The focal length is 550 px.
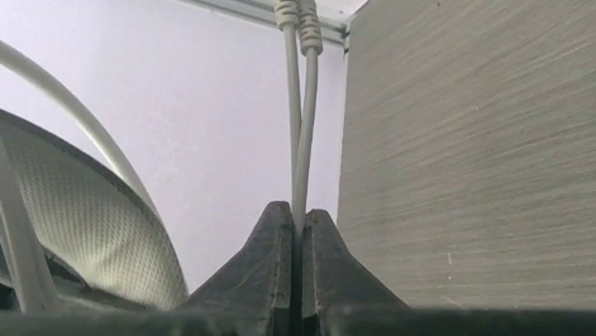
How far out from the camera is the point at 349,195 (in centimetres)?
72.6

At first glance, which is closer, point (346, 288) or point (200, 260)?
point (346, 288)

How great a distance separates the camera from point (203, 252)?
0.756m

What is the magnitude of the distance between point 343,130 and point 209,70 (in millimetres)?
218

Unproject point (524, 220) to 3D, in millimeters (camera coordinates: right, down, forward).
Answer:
(183, 42, 439)

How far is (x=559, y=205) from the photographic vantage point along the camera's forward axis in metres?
0.408

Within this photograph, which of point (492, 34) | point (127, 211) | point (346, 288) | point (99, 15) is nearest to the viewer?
point (346, 288)

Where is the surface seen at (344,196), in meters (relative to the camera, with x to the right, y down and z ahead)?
(0.064, 0.038, 0.741)

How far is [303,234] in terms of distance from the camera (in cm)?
12.2

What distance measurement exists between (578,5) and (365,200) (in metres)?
0.341

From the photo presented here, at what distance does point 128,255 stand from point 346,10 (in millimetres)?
718

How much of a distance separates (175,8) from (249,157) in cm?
24.7

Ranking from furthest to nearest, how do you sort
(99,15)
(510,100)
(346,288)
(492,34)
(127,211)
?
(99,15) > (492,34) > (510,100) > (127,211) > (346,288)

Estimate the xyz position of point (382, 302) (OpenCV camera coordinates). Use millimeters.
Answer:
(13, 20, 82)

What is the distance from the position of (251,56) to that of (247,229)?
0.871ft

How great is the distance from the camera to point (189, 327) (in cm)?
3.4

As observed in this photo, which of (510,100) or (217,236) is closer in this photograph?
(510,100)

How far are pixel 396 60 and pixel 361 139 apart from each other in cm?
11.5

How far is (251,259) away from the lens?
104mm

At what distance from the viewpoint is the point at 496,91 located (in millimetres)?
495

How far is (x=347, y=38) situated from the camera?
869 mm

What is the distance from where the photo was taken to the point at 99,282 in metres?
0.205

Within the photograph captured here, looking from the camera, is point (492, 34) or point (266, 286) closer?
point (266, 286)
